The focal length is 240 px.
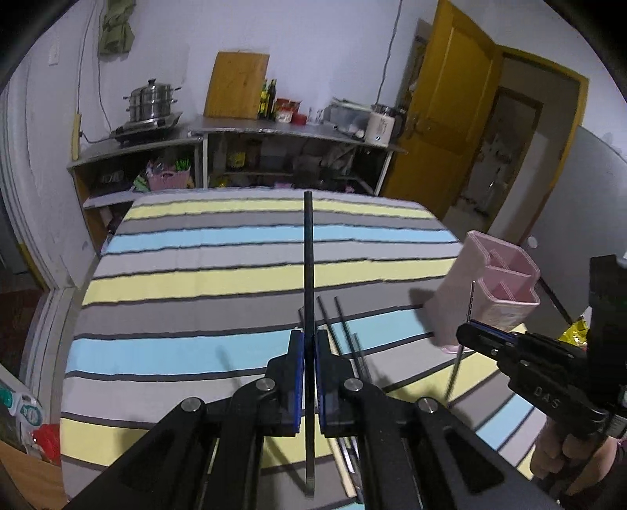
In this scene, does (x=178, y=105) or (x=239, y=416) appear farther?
(x=178, y=105)

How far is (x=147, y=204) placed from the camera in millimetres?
405

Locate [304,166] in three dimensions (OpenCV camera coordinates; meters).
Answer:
(-0.039, -0.690, 1.444)

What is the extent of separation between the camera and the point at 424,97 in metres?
1.07

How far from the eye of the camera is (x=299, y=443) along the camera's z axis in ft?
0.60

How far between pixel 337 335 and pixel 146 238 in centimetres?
33.8

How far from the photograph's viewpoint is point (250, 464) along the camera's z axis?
45mm

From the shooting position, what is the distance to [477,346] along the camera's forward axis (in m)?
0.14

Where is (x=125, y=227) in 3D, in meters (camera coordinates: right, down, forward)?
(-0.340, -0.085, 0.340)

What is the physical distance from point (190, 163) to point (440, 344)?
1193mm

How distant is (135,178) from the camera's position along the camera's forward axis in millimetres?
933

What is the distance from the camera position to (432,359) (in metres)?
0.28

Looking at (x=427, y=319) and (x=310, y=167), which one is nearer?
(x=427, y=319)

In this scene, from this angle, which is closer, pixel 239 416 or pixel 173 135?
pixel 239 416

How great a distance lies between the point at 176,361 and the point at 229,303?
9.8 centimetres

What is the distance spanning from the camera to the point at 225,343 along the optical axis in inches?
9.62

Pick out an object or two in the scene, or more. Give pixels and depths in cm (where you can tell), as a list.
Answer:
- metal counter (261,125): 104.3 cm
- black chopstick (309,259)
- yellow door (451,130): 127.5 cm
- pink utensil holder (459,310): 26.8 cm
- striped cloth (196,283): 29.4 cm

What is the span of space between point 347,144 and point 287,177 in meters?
0.44
